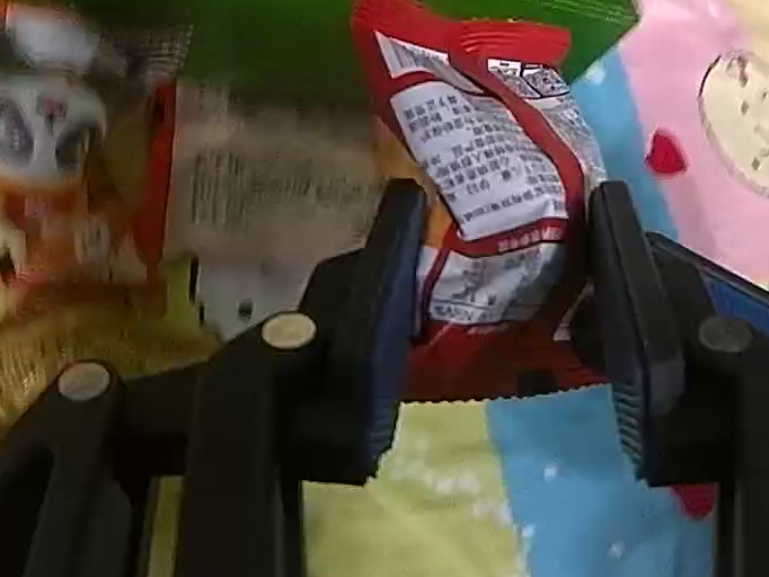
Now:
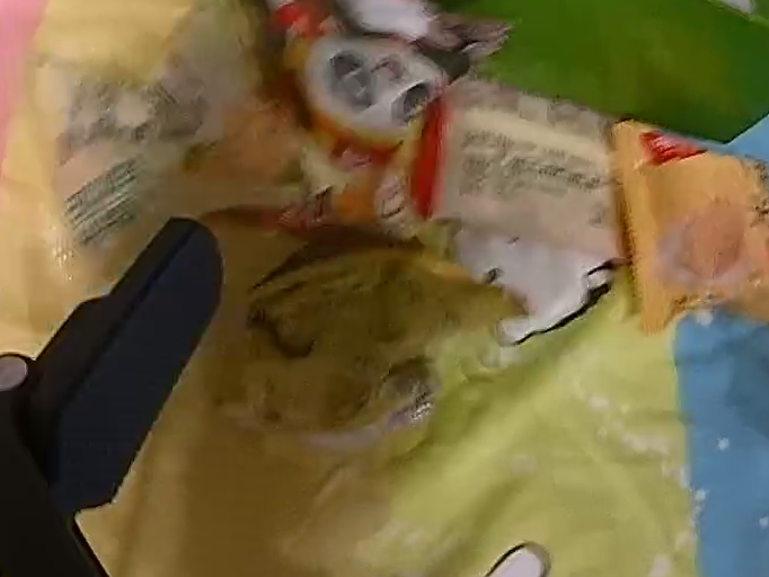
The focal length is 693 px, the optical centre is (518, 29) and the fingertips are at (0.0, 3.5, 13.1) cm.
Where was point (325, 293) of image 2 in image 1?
[23, 361]
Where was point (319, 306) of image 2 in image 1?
[20, 375]
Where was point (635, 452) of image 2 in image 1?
[439, 494]
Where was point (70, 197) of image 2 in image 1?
out of view
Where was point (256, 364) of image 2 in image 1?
out of view
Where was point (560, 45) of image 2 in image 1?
[283, 44]
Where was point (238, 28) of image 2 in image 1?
out of view
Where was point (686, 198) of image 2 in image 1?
[463, 200]
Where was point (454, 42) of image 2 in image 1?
[127, 67]
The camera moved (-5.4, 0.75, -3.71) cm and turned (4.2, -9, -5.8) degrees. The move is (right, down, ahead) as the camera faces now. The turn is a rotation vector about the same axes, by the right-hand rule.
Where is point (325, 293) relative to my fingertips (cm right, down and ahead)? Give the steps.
Same point in image 1: (23, 361)
Lens distortion: too large to triangulate
Depth by eye ≈ 16.1 cm
Right of the camera ≈ -4.9 cm
Down from the camera ≈ 6.7 cm
Offset = (right, down, depth) − fingertips = (-4.9, 6.7, 16.1) − (0.0, 3.5, 13.1) = (-4.9, 3.2, 3.0) cm
Would the fingertips close on that exact spot? no
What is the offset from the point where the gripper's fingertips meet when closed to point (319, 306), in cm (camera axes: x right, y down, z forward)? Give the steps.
Same point in image 1: (20, 375)
Lens distortion: too large to triangulate
Depth by eye ≈ 15.9 cm
Right of the camera ≈ -5.0 cm
Down from the camera ≈ 7.0 cm
Offset = (right, down, depth) − fingertips = (-5.0, 7.0, 15.9) − (0.0, 3.5, 13.1) = (-5.0, 3.5, 2.8) cm
Would the fingertips close on that exact spot? no
